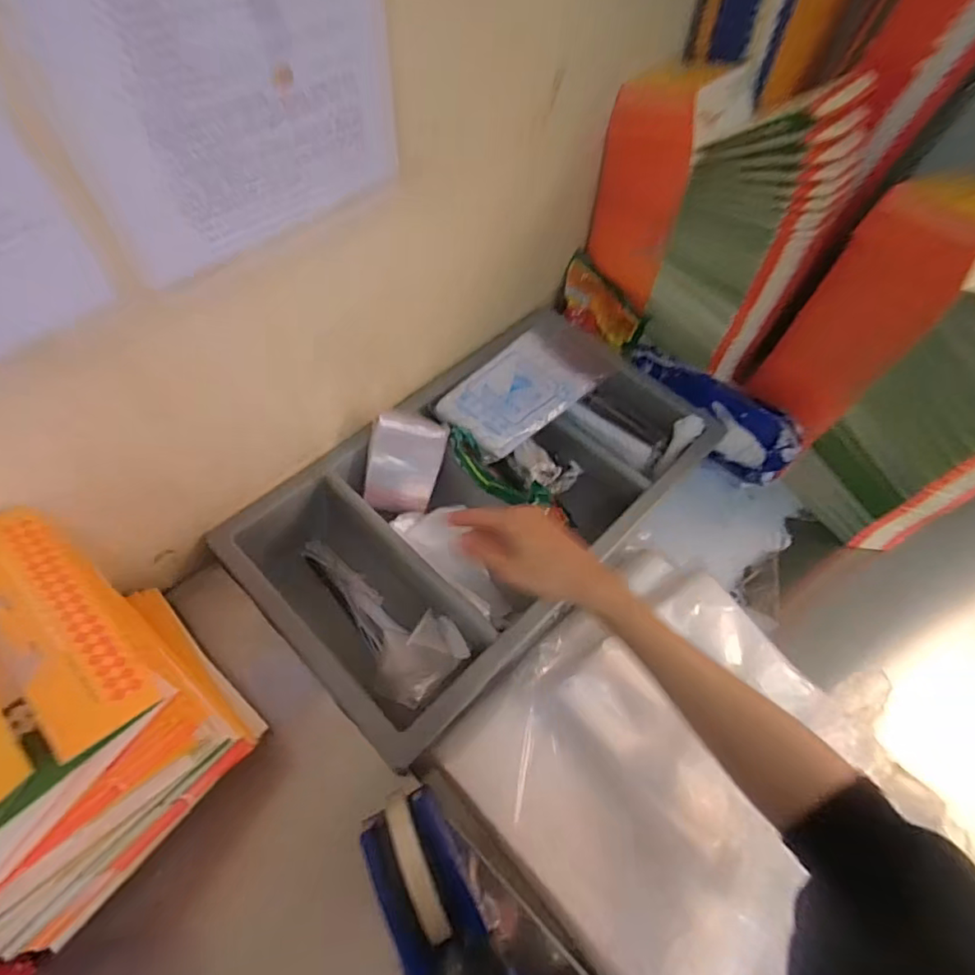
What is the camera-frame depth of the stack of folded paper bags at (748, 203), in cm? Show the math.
Edge pixels: (730, 68), (730, 380)
Real size parallel to the image plane ~ 35.7 cm
Apparent size = 380 - 68 = 312 px
Focal length ~ 560 px
Depth = focal length * real size / apparent size = 560 * 35.7 / 312 = 64.1 cm
